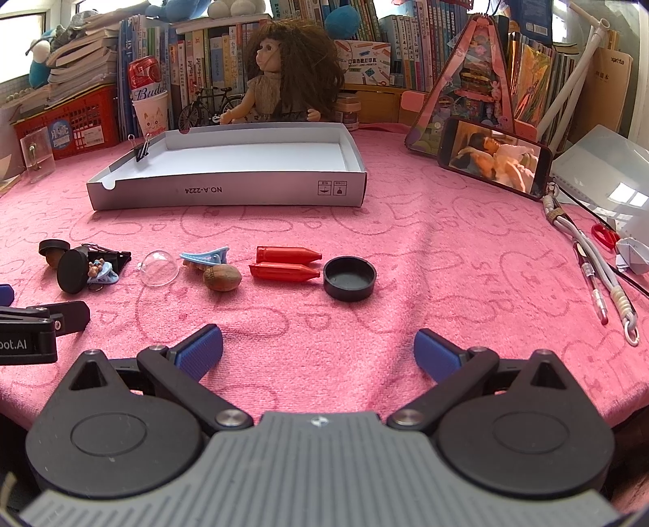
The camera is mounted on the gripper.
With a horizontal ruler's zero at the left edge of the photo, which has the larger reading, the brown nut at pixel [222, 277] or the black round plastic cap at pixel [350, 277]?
the black round plastic cap
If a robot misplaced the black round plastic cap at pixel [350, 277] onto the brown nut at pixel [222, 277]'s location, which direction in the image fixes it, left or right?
right
